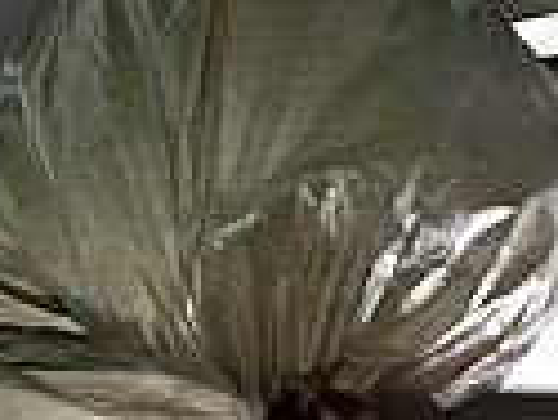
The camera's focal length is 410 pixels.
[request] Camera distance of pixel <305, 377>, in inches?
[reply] Approximately 5.6 inches.
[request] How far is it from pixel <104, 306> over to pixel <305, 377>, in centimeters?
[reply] approx 7.6 centimeters
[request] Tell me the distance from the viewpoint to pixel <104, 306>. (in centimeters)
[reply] It's 14.3 centimeters away.
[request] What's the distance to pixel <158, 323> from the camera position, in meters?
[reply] 0.140 meters from the camera.
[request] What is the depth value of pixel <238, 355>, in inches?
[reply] Roughly 5.5 inches from the viewpoint.
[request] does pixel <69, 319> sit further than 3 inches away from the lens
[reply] yes
